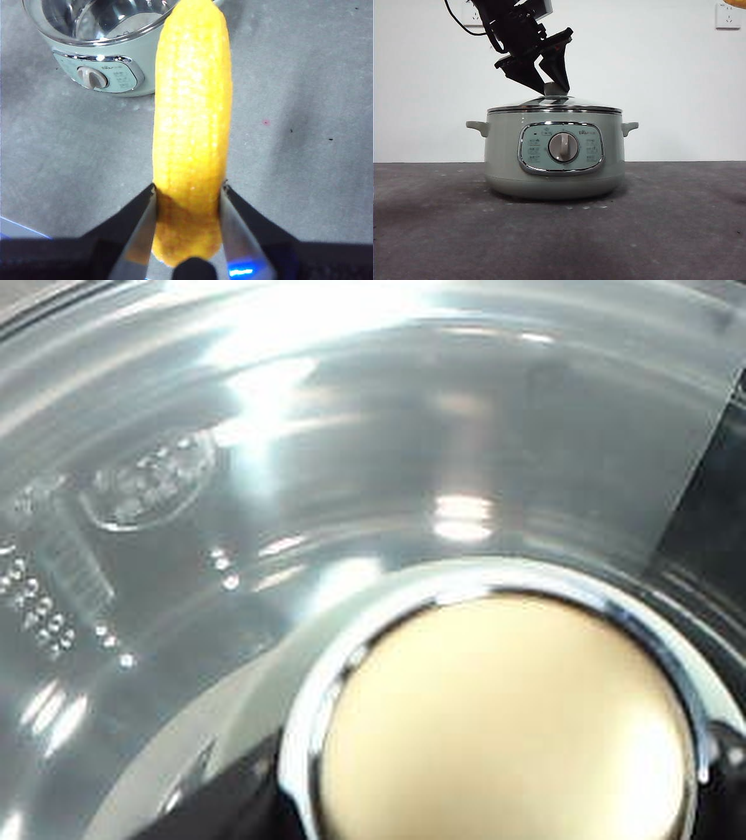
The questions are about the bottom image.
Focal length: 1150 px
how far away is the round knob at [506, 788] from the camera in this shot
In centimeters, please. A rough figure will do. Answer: approx. 11 centimeters
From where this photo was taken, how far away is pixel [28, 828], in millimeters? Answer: approx. 226 millimeters
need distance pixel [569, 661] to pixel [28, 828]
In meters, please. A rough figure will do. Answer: approx. 0.15 meters
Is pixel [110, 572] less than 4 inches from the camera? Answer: no
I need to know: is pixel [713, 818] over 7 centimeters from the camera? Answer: yes
